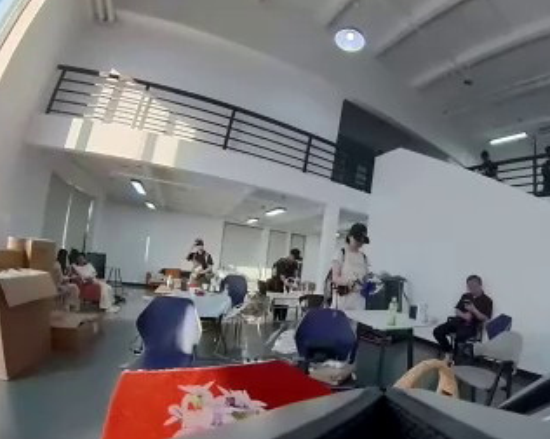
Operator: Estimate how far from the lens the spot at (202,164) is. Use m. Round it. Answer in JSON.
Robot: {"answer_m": 4.4}
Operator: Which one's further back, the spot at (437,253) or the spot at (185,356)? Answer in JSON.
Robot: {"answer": "spot at (437,253)"}
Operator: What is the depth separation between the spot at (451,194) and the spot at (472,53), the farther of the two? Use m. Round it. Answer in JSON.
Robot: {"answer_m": 0.9}
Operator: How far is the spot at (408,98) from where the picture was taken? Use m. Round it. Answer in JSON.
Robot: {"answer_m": 5.9}
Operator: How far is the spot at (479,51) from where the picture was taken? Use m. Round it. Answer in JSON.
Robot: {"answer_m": 4.1}
